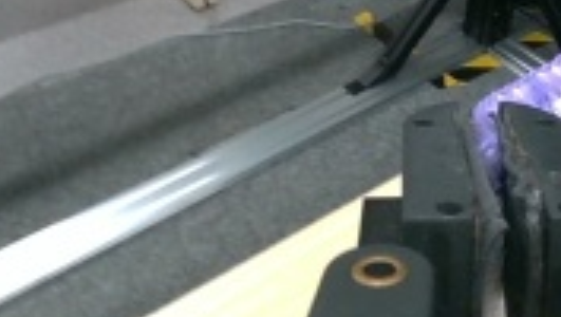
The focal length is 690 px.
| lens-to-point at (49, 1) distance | 1.7 metres. |
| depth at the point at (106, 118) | 1.4 metres. |
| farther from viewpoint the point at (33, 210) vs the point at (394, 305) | The point at (33, 210). |
